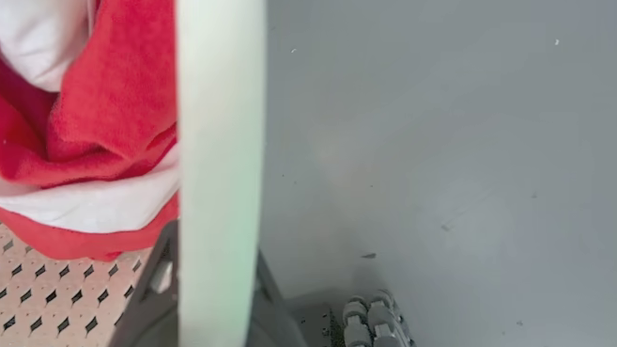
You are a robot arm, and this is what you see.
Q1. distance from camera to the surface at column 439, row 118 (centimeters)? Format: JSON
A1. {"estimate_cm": 43.2}

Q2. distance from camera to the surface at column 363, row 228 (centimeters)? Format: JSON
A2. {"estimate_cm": 46.8}

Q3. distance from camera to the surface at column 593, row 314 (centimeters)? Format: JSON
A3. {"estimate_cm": 48.4}

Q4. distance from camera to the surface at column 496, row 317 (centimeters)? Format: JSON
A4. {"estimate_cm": 49.0}

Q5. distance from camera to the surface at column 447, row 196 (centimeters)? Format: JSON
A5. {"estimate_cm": 45.3}

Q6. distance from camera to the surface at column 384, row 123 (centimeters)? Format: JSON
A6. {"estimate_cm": 43.5}

